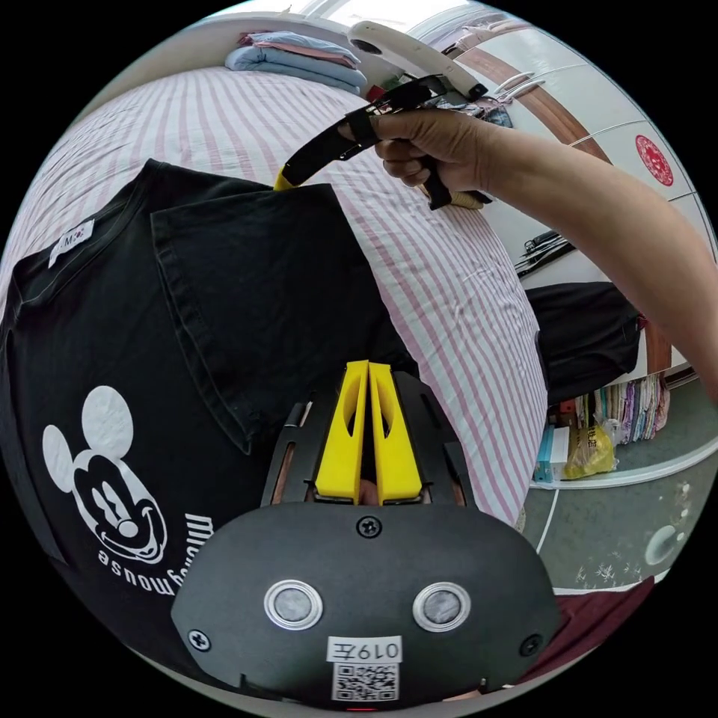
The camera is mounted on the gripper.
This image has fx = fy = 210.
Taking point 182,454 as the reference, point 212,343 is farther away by 31 mm.
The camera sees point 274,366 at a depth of 174 mm.
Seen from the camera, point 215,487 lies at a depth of 126 mm.
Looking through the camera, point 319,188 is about 238 mm away.
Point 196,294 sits 147 mm from the camera.
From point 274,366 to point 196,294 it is 99 mm.
